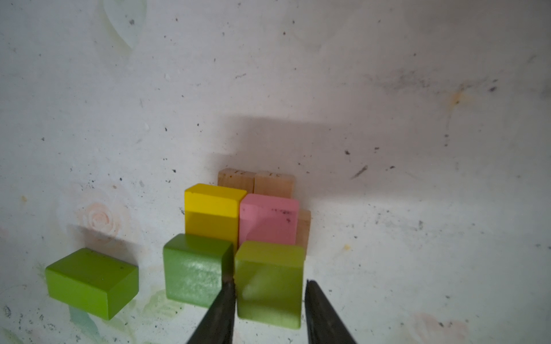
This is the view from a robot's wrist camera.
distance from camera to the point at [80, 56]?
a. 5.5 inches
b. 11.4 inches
a.
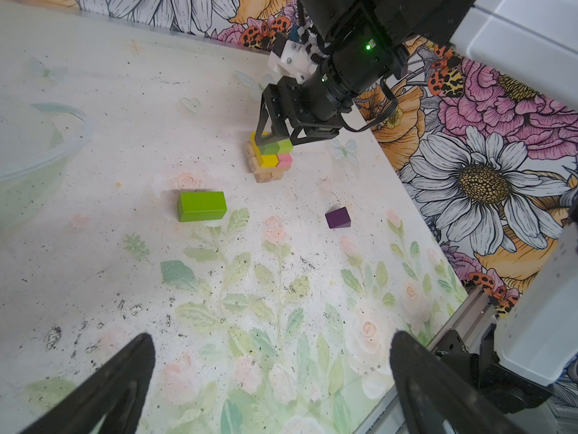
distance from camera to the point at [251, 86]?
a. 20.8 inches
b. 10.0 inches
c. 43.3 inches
a.
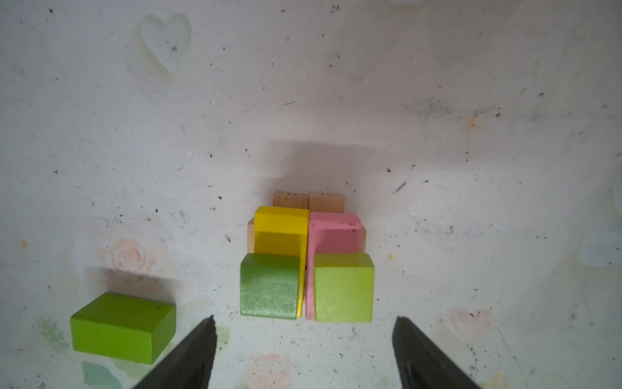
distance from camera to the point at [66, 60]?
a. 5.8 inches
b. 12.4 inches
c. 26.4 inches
a.
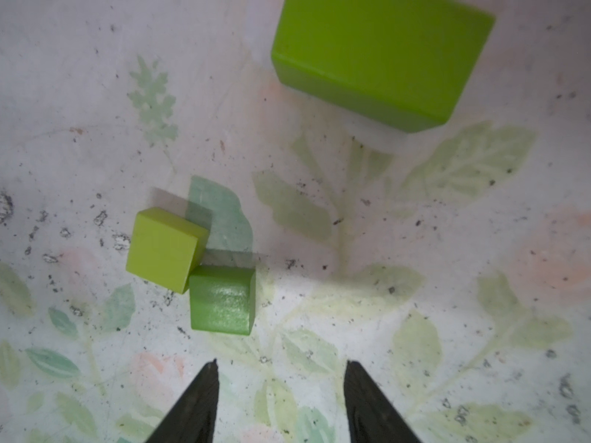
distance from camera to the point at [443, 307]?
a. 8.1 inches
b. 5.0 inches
b.
